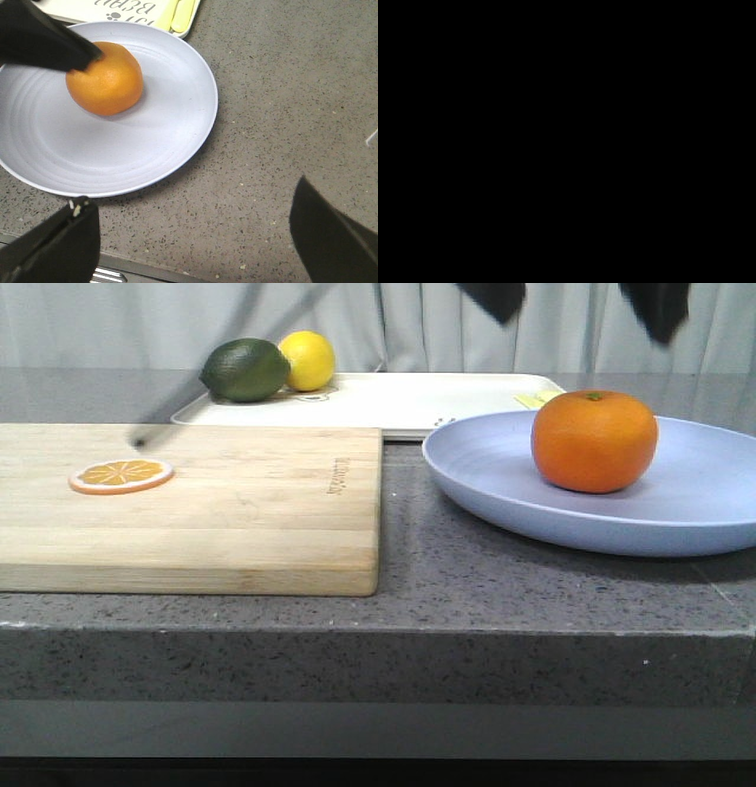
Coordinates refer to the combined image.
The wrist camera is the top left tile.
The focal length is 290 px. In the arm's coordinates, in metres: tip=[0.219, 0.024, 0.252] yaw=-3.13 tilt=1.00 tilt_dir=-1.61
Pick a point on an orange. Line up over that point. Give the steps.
Orange: pixel (107, 82)
Going straight down, the gripper lands at: (184, 281)
Error right in the picture ≈ -0.070 m
Error up in the picture ≈ 0.154 m
Picture right, in the arm's axes = (cos(yaw), sin(yaw)) = (cos(-3.13), sin(-3.13)) = (-1.000, -0.012)
Picture up, in the arm's axes = (-sin(yaw), cos(yaw)) = (0.012, -1.000)
Move = error right · picture right + error up · picture up = -0.070 · (-1.000, -0.012) + 0.154 · (0.012, -1.000) = (0.072, -0.153) m
New position = tip + move = (0.219, 0.024) + (0.072, -0.153) = (0.291, -0.129) m
Length of the move = √(0.072² + (-0.153)²) = 0.169 m
Already lined up (within 0.02 m)? 0.169 ≥ 0.02, so no
